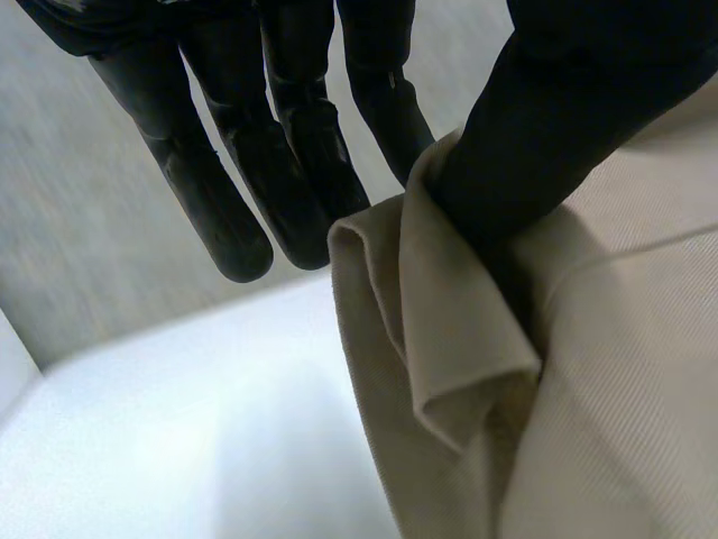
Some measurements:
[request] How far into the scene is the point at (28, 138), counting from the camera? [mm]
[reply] 517 millimeters
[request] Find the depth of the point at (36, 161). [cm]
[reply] 52.6 centimeters
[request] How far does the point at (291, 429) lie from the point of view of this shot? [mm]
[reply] 369 millimeters
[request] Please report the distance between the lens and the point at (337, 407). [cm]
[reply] 37.9 centimeters
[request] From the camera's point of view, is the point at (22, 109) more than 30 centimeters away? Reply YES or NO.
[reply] YES
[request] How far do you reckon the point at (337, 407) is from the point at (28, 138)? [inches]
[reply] 19.0 inches
